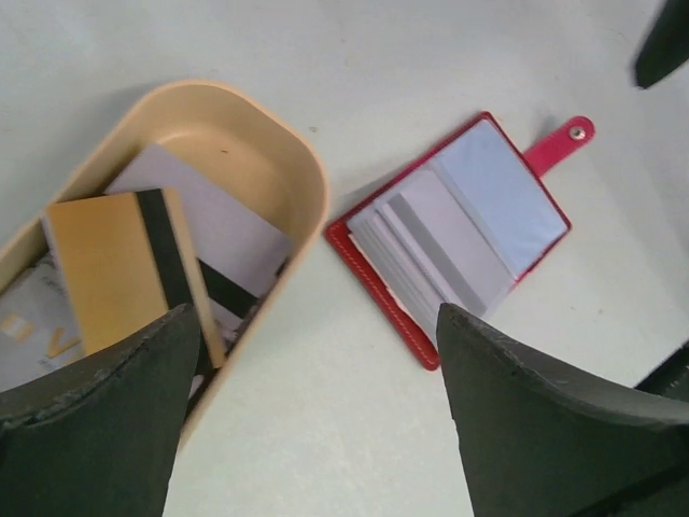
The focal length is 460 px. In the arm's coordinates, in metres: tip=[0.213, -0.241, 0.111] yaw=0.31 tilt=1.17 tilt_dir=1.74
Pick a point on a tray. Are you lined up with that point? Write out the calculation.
Tray: at (194, 115)
Spot straight below the gripper: (257, 343)
Error right in the image: about -0.042 m
Error up in the image: about 0.114 m
Image right, in the arm's axes = (cos(yaw), sin(yaw)) = (cos(0.31), sin(0.31)) = (0.952, 0.305)
Image up, in the arm's axes = (-sin(yaw), cos(yaw)) = (-0.305, 0.952)
Move = error right * image right + error up * image up = -0.042 * (0.952, 0.305) + 0.114 * (-0.305, 0.952) = (-0.075, 0.096) m
New position = tip + move = (0.213, -0.241) + (-0.075, 0.096) = (0.138, -0.145) m
Distance to move = sqrt((-0.075)^2 + 0.096^2) = 0.122 m
Lined up (within 0.02 m)? 0.122 >= 0.02, so no
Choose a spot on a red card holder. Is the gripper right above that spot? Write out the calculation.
Red card holder: at (575, 134)
Spot straight below the gripper: (257, 343)
Error right in the image: about 0.219 m
Error up in the image: about 0.150 m
Image right, in the arm's axes = (cos(yaw), sin(yaw)) = (cos(0.31), sin(0.31)) = (0.952, 0.305)
Image up, in the arm's axes = (-sin(yaw), cos(yaw)) = (-0.305, 0.952)
Move = error right * image right + error up * image up = 0.219 * (0.952, 0.305) + 0.150 * (-0.305, 0.952) = (0.163, 0.210) m
New position = tip + move = (0.213, -0.241) + (0.163, 0.210) = (0.376, -0.031) m
Distance to move = sqrt(0.163^2 + 0.210^2) = 0.266 m
Lined up (within 0.02 m)? 0.266 >= 0.02, so no
